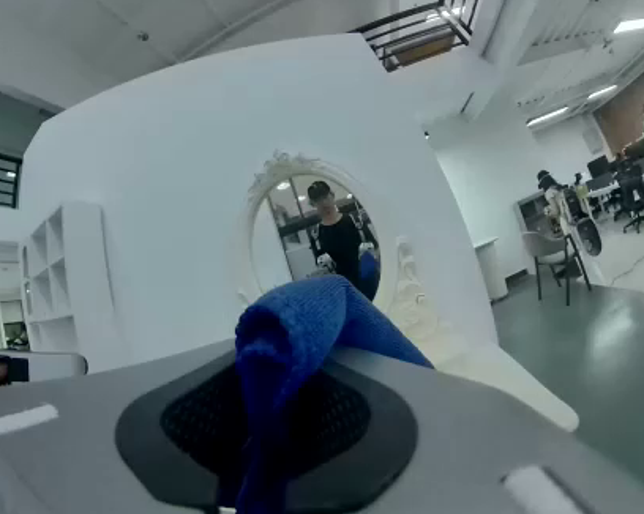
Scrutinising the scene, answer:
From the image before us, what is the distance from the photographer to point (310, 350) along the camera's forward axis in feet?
0.26

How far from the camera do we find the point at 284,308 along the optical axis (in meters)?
0.08

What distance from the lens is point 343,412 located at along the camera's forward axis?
2.96 inches

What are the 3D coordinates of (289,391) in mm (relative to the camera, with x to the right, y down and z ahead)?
(-10, 50, 85)

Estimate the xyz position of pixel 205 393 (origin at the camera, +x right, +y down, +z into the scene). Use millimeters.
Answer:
(-35, 45, 67)

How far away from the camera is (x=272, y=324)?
0.08 meters

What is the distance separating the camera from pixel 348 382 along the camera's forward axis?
0.248ft

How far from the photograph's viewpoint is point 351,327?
0.11 metres

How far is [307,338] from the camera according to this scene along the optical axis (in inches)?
3.10

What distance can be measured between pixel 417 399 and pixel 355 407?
0.060ft

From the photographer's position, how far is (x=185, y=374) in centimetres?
6.7

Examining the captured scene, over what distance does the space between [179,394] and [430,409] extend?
6.7 centimetres

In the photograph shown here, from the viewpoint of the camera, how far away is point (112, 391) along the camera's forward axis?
4.8 centimetres

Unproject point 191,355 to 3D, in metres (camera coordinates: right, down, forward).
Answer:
(-0.048, 0.040, 0.082)
